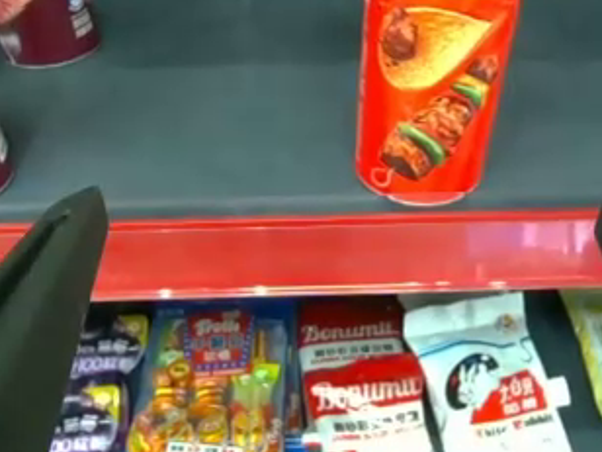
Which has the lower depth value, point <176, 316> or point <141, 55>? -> point <141, 55>
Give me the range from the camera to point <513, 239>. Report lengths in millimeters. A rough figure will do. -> about 303 millimeters
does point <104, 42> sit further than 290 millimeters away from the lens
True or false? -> true
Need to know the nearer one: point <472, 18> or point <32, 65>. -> point <472, 18>
